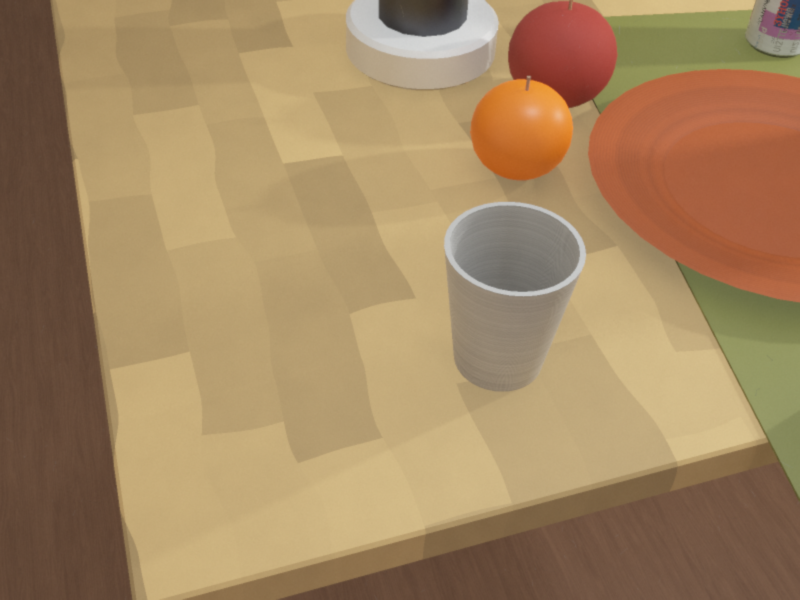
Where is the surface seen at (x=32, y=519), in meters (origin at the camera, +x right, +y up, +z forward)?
(-0.580, -0.347, 1.522)

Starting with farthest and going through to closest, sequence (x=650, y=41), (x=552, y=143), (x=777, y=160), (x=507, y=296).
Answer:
1. (x=650, y=41)
2. (x=777, y=160)
3. (x=552, y=143)
4. (x=507, y=296)

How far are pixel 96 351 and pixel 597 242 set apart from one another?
133.5 centimetres

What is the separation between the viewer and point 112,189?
667 mm

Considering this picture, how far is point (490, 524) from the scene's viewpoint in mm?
497

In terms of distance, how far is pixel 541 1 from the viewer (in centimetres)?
87.7

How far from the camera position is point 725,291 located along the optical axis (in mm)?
610

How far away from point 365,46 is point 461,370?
320 millimetres

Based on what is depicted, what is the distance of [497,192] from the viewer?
0.68 meters

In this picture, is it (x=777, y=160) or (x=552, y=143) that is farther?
(x=777, y=160)

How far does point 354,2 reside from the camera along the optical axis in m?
0.79

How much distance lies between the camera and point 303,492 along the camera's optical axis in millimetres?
496

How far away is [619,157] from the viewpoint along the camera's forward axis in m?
0.69

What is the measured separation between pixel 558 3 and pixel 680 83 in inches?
4.72

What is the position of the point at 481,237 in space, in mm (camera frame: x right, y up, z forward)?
(45, 35, 538)

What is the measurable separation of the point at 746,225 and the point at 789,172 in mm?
76

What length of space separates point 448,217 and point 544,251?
13.1 centimetres

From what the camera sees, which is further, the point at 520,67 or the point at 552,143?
the point at 520,67

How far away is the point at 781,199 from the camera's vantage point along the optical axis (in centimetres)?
67.2

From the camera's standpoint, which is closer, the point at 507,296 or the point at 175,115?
the point at 507,296

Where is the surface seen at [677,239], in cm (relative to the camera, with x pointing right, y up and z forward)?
(18.0, 3.9, 62.5)

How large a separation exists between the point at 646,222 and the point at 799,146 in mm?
171

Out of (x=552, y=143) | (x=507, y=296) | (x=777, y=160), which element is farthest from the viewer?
(x=777, y=160)
